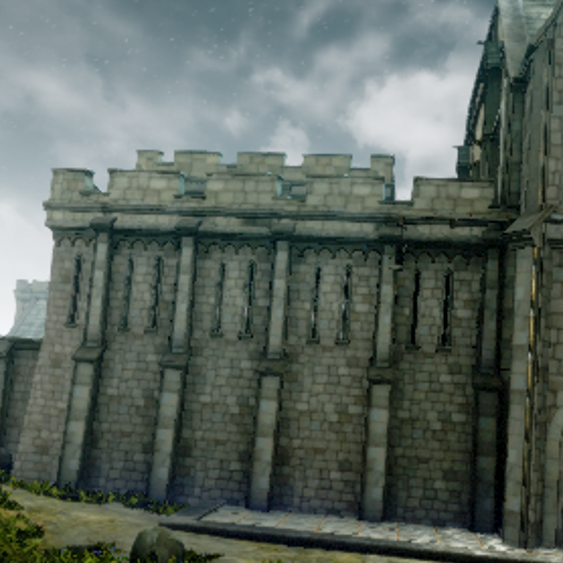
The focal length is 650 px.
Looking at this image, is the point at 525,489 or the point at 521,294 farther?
the point at 521,294

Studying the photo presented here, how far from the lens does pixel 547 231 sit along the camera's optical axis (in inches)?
702

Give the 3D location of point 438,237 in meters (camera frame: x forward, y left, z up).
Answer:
(20.54, -4.99, 1.29)

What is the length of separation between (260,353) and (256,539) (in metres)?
6.73

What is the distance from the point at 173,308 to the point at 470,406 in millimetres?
10045

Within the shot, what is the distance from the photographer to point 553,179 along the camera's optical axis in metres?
18.3

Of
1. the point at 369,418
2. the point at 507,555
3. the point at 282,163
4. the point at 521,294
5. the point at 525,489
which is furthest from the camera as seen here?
the point at 282,163

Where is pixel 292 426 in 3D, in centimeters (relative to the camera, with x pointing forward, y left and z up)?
(2025, -38, -467)

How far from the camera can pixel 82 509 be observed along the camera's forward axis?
55.9 ft

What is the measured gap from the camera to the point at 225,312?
21.5 m

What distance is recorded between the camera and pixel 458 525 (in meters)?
18.6

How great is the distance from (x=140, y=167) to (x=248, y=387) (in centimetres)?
1936

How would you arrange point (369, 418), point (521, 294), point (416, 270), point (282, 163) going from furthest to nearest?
1. point (282, 163)
2. point (416, 270)
3. point (369, 418)
4. point (521, 294)

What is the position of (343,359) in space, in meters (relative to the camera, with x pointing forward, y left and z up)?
(20.55, -2.01, -2.57)

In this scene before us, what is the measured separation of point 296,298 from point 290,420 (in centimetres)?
395

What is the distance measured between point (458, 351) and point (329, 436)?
486cm

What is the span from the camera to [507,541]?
1649cm

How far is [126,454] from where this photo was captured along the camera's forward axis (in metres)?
20.9

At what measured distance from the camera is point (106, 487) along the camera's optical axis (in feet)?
67.9

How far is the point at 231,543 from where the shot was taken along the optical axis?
50.1ft

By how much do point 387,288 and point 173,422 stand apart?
801cm

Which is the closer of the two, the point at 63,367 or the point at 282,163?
the point at 63,367
